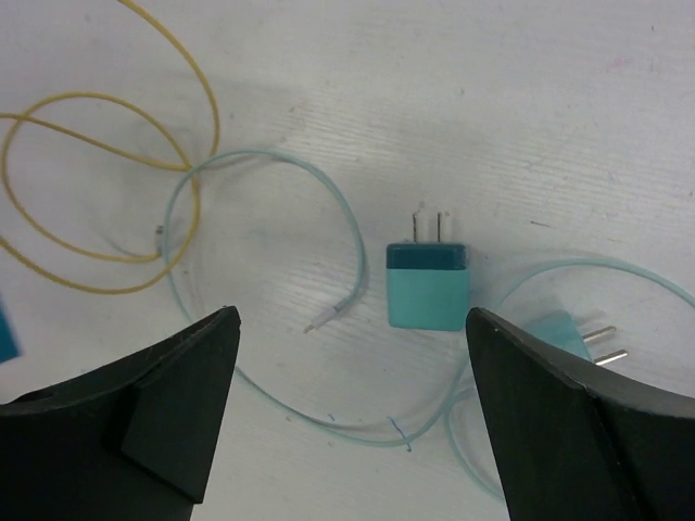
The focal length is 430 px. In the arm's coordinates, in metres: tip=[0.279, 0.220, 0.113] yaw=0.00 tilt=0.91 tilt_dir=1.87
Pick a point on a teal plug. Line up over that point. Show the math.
Teal plug: pixel (426, 271)
Spot straight below the gripper: (405, 298)
Offset right in the picture ≈ 0.011 m
Offset up in the picture ≈ 0.015 m
Picture right, in the arm's axes = (cos(yaw), sin(yaw)) = (cos(0.00), sin(0.00)) = (1.000, 0.000)
Picture up, in the arm's axes = (-sin(yaw), cos(yaw)) = (0.000, 1.000)
Move = offset right × picture right + offset up × picture up = 0.011 × (1.000, 0.000) + 0.015 × (0.000, 1.000) = (0.011, 0.015) m
Target = tip + move = (0.279, 0.220) + (0.011, 0.015) = (0.290, 0.235) m
Length of the move = √(0.011² + 0.015²) = 0.019 m
Already lined up (within 0.02 m)? 0.019 < 0.02, so yes
